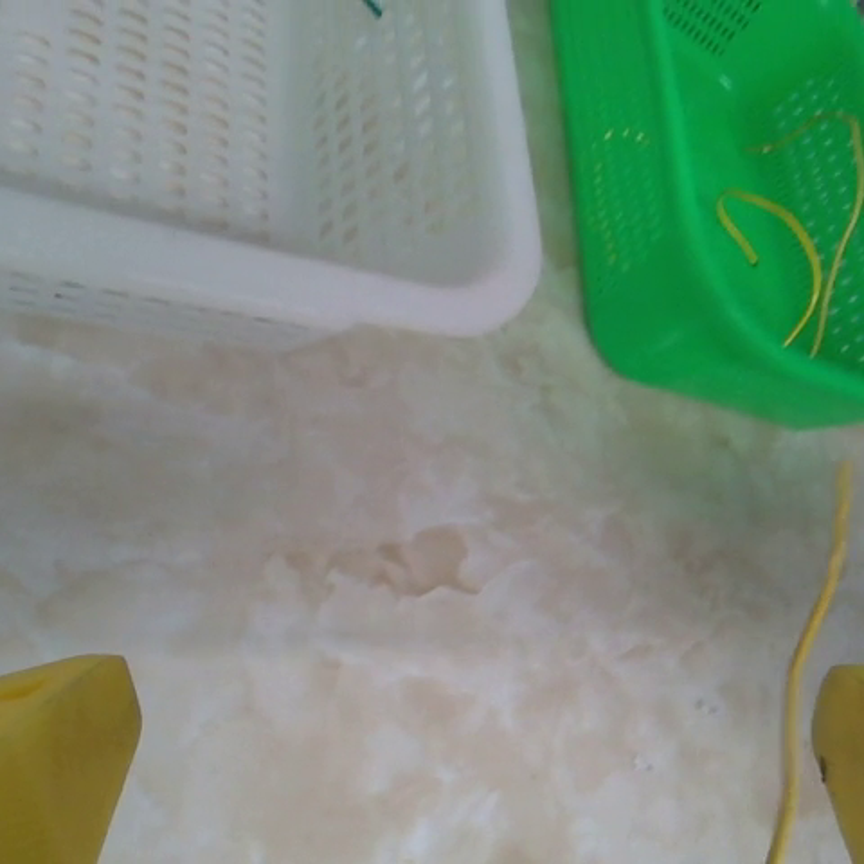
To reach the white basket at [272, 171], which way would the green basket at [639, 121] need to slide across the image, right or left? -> left
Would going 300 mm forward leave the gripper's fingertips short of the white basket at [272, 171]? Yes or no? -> no
